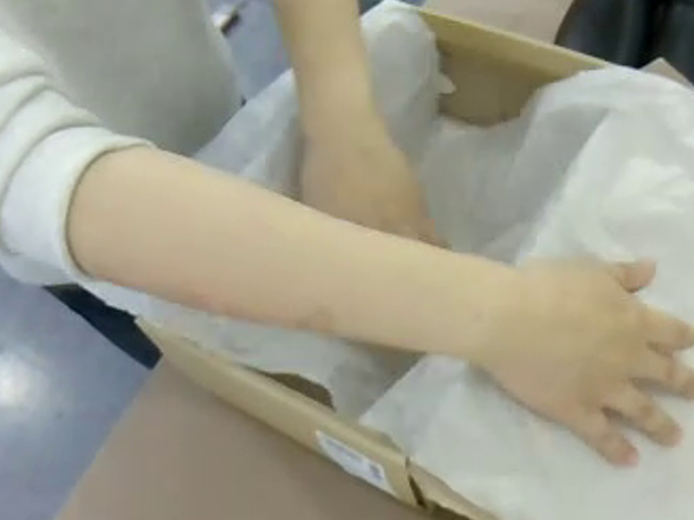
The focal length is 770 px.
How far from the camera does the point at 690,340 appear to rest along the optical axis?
1.349 feet

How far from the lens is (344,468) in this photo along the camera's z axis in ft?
1.723

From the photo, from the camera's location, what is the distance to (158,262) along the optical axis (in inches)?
14.77

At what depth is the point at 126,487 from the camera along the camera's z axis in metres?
0.569

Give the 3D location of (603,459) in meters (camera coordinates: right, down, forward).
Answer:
(0.150, 0.114, 0.422)

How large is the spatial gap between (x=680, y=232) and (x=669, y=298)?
0.049 meters

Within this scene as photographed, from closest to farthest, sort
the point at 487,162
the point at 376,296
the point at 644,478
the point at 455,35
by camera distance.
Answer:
the point at 376,296
the point at 644,478
the point at 455,35
the point at 487,162

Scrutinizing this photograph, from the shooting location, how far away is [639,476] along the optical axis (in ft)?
1.377

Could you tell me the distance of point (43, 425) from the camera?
172.1cm

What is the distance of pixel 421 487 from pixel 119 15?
1.380ft

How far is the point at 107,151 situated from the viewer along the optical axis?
380 mm

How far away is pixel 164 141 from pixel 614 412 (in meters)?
0.466

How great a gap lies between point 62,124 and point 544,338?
27.4 centimetres

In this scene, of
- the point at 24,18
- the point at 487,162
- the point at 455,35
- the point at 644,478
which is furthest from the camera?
the point at 487,162

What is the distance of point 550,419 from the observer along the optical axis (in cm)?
42.5

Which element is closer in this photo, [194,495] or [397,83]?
[194,495]

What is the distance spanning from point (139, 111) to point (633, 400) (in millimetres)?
464

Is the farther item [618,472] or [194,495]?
[194,495]

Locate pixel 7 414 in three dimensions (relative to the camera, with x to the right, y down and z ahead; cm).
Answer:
(-84.4, 36.4, 175.7)

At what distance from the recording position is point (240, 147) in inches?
21.87

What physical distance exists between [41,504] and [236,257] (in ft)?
4.939

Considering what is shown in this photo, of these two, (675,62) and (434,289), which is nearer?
(434,289)

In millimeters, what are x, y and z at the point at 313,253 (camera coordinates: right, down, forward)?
(-16, -3, 374)
